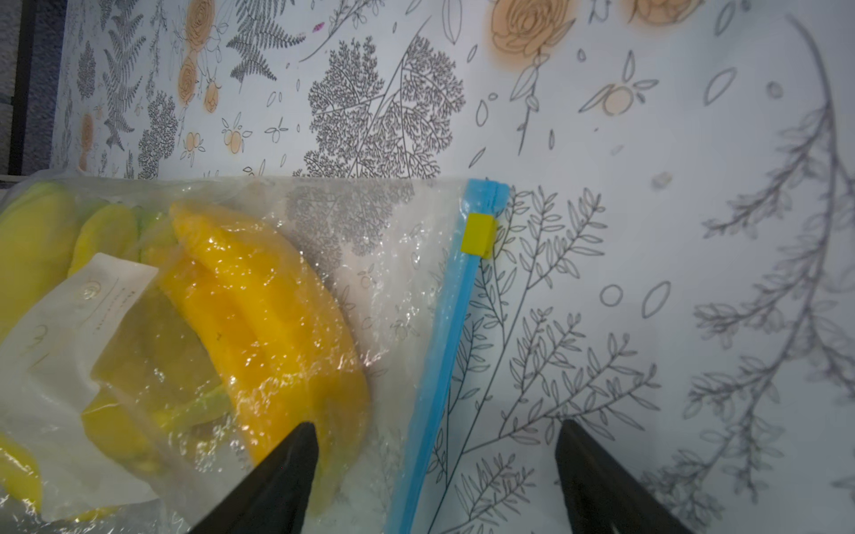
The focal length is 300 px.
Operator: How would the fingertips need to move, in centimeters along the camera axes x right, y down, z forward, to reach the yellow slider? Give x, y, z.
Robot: 1.6, -6.0, 1.0
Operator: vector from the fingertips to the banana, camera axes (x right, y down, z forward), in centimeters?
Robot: -6.9, -3.7, 2.5
